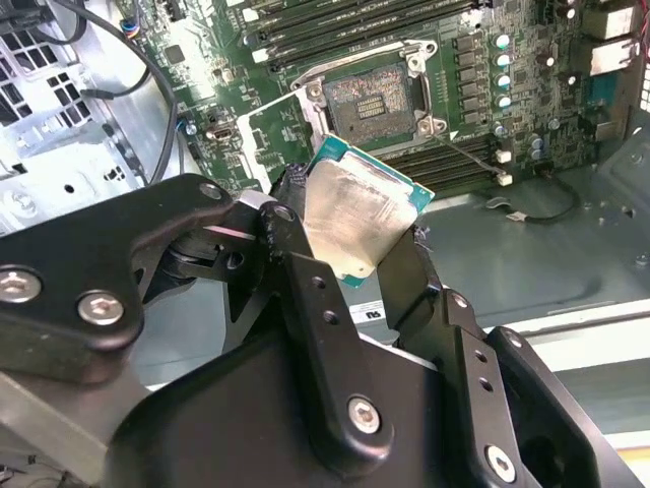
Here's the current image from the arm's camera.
<question>Compare point (327, 311) with the thin locking lever at (478, 161): which one is closer to the camera? Reply in plain English.</question>
<answer>Between the thin locking lever at (478, 161) and point (327, 311), the nearer to the camera turns out to be point (327, 311).</answer>
<question>Compare point (199, 230) with the cpu cover at (317, 89): which one is closer to the camera? Reply in plain English.</question>
<answer>Between the cpu cover at (317, 89) and point (199, 230), the nearer to the camera turns out to be point (199, 230).</answer>
<question>Compare point (326, 298) with point (564, 144): which one is closer to the camera? Reply in plain English.</question>
<answer>Between point (564, 144) and point (326, 298), the nearer to the camera turns out to be point (326, 298).</answer>
<question>Compare point (423, 73) with point (300, 155): which one is closer to the camera? Reply in plain English.</question>
<answer>Between point (300, 155) and point (423, 73), the nearer to the camera turns out to be point (423, 73).</answer>
